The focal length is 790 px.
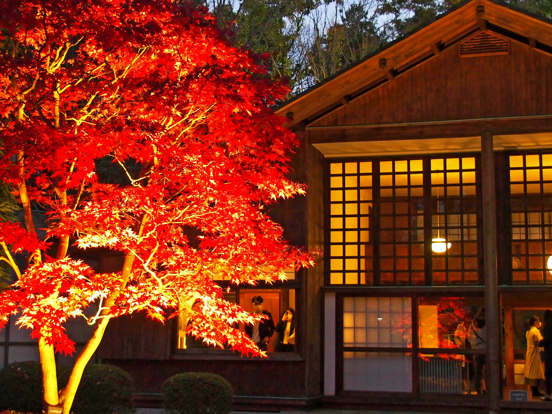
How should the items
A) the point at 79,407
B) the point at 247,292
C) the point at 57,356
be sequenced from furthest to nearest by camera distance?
the point at 57,356, the point at 247,292, the point at 79,407

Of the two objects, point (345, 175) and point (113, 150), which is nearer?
point (113, 150)

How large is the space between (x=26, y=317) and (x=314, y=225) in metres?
7.51

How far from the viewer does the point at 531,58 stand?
1467cm

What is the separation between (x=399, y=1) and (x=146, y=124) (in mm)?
23955

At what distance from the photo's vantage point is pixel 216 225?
10.7m

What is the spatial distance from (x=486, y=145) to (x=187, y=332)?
7.13 meters

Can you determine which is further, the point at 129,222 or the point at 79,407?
the point at 79,407

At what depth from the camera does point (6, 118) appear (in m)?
10.7

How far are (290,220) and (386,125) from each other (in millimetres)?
2602

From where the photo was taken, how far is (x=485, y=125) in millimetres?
14710

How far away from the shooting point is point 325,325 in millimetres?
15698

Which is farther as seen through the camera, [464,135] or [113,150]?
[464,135]

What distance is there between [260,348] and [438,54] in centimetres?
666

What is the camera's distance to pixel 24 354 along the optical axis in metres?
18.7

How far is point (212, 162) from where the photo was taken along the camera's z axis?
405 inches

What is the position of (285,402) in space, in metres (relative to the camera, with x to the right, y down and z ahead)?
(0.18, 3.64, 14.77)

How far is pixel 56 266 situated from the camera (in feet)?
30.6

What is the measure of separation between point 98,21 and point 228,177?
2623 mm

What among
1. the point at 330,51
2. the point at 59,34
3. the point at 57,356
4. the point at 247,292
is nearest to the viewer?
the point at 59,34

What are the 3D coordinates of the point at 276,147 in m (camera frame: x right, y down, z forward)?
(0.01, -0.86, 11.27)

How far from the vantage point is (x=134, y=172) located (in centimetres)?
2395

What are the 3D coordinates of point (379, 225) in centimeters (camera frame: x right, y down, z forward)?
(210, 36, 1603)
